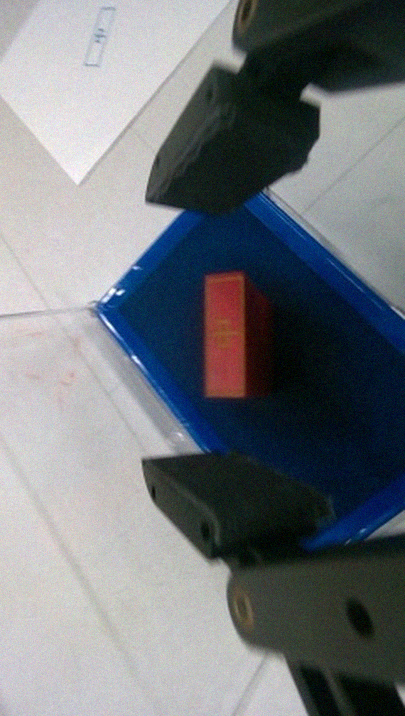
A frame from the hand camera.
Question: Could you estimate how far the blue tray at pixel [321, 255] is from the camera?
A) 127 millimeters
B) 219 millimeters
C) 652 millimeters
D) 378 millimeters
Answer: A) 127 millimeters

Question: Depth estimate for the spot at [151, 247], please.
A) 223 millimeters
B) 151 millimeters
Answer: B) 151 millimeters

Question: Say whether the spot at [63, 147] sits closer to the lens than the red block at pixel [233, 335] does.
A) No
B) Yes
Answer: A) No

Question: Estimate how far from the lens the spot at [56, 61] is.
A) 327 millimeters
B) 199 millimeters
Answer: B) 199 millimeters

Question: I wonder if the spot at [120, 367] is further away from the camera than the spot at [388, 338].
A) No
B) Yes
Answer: B) Yes

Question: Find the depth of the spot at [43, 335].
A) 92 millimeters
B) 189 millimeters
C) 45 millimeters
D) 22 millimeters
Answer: B) 189 millimeters

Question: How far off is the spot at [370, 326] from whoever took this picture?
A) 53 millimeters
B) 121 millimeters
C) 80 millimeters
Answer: B) 121 millimeters

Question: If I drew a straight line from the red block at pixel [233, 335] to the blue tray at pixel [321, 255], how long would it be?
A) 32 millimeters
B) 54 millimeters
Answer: B) 54 millimeters

